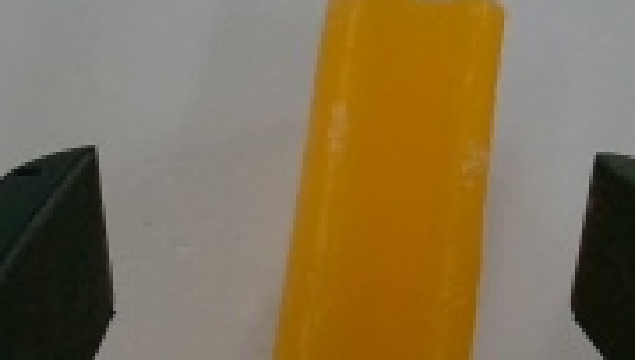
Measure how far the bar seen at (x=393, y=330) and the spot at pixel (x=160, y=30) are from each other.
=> around 111 millimetres
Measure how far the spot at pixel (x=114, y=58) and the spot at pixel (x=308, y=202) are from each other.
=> around 91 millimetres
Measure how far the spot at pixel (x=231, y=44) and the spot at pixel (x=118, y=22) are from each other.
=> around 29 millimetres
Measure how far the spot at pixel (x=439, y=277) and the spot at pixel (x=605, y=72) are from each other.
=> around 104 millimetres
